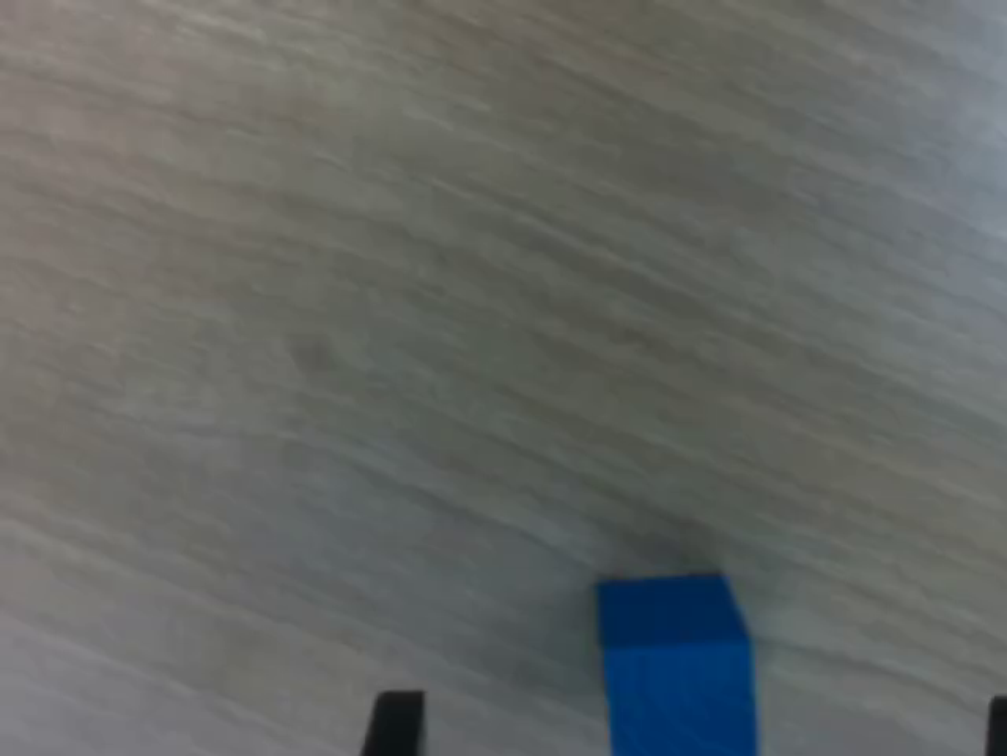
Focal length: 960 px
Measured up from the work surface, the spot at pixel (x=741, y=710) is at 0.027 m.
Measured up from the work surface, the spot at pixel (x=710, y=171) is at 0.000 m.
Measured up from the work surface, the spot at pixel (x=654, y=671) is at 0.027 m.
